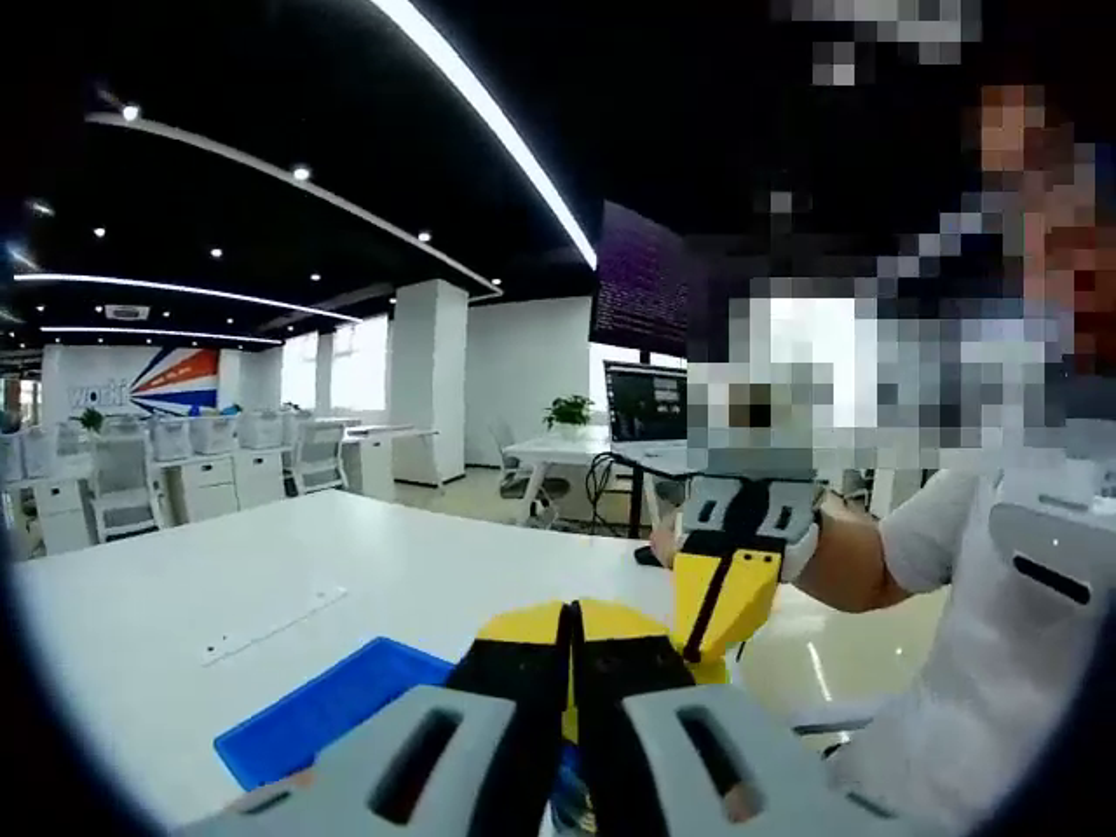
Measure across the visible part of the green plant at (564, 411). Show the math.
True size ≈ 34.2 cm
Endpoints: (545, 414), (588, 408)
Size in the image = √((588 - 545)² + (414 - 408)²) = 43 px
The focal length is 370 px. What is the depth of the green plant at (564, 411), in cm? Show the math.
Distance = focal length · true size / size in the image = 370 · 34.2 / 43 = 294.3 cm
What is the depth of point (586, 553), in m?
0.71
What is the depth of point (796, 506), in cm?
16.2
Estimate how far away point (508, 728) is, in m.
0.04
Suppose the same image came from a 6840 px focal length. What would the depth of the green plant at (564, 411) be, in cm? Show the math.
Distance = focal length · true size / size in the image = 6840 · 34.2 / 43 = 5440.2 cm
